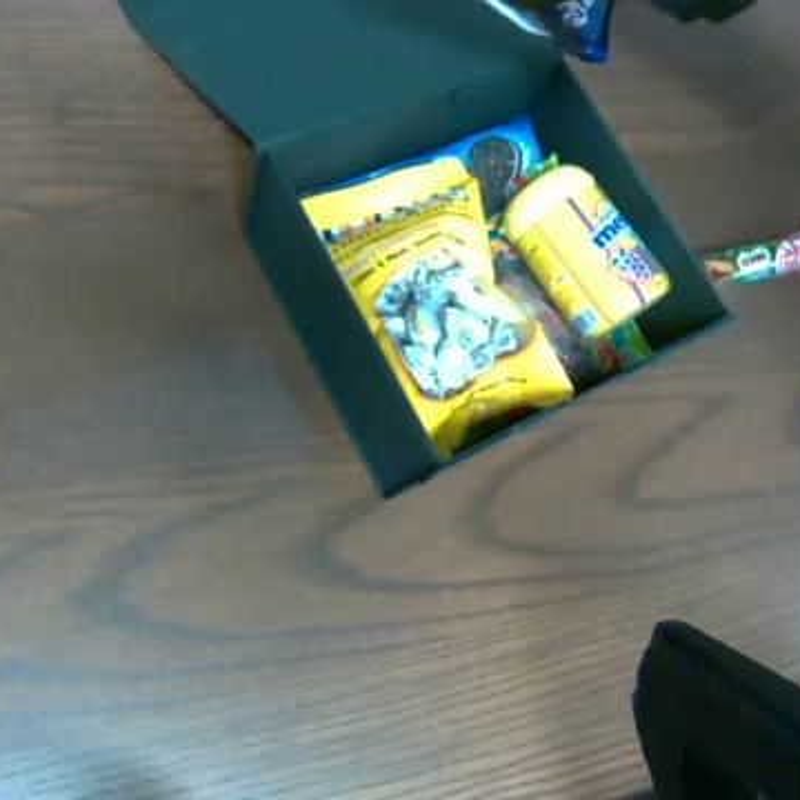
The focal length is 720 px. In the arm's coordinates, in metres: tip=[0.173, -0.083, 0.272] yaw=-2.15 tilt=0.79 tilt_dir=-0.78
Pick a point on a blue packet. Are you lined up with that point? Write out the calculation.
Blue packet: pixel (501, 154)
Spot straight below the gripper: (186, 641)
Gap right in the image ≈ 0.172 m
Gap up in the image ≈ 0.282 m
Image right, in the arm's axes = (cos(yaw), sin(yaw)) = (cos(-2.15), sin(-2.15)) = (-0.547, -0.837)
Image up, in the arm's axes = (-sin(yaw), cos(yaw)) = (0.837, -0.547)
Move = gap right · image right + gap up · image up = 0.172 · (-0.547, -0.837) + 0.282 · (0.837, -0.547) = (0.142, -0.298) m
New position = tip + move = (0.173, -0.083) + (0.142, -0.298) = (0.315, -0.381) m
Distance to move = √(0.142² + (-0.298)²) = 0.330 m
Lined up (within 0.02 m)? 0.330 ≥ 0.02, so no
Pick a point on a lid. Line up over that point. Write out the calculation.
Lid: pixel (298, 65)
Spot straight below the gripper: (186, 641)
Gap right in the image ≈ 0.052 m
Gap up in the image ≈ 0.355 m
Image right, in the arm's axes = (cos(yaw), sin(yaw)) = (cos(-2.15), sin(-2.15)) = (-0.547, -0.837)
Image up, in the arm's axes = (-sin(yaw), cos(yaw)) = (0.837, -0.547)
Move = gap right · image right + gap up · image up = 0.052 · (-0.547, -0.837) + 0.355 · (0.837, -0.547) = (0.269, -0.238) m
New position = tip + move = (0.173, -0.083) + (0.269, -0.238) = (0.442, -0.321) m
Distance to move = √(0.269² + (-0.238)²) = 0.359 m
Lined up before moving (within 0.02 m)? 0.359 ≥ 0.02, so no
